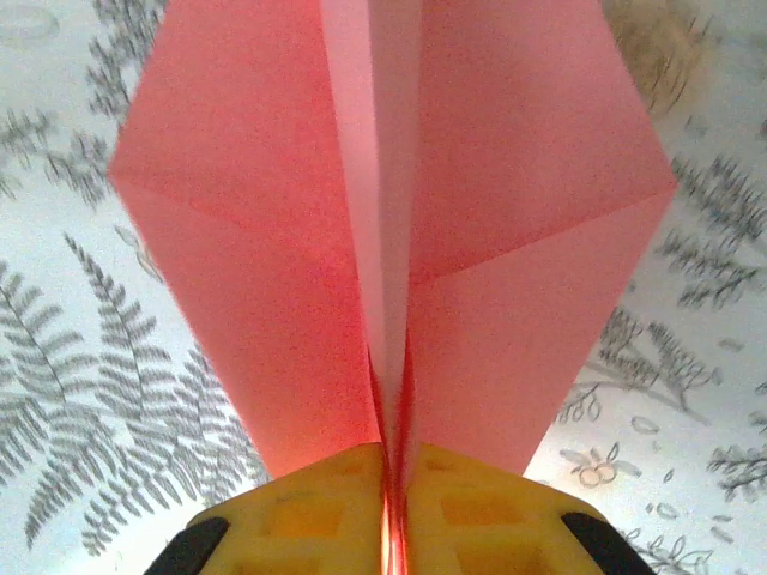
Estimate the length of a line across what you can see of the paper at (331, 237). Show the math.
True span ≈ 8.6 cm
Opposite edges: (145, 237), (647, 237)
Span in the image = 647 − 145 = 502 px
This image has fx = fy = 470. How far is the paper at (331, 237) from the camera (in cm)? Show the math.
Depth = focal length × true span ÷ span in the image = 470 × 8.6 ÷ 502 = 8.1 cm
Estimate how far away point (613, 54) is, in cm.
7.8
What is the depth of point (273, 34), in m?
0.08
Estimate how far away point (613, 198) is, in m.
0.08
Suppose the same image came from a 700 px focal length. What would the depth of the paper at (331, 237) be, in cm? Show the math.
Depth = focal length × true span ÷ span in the image = 700 × 8.6 ÷ 502 = 12.0 cm
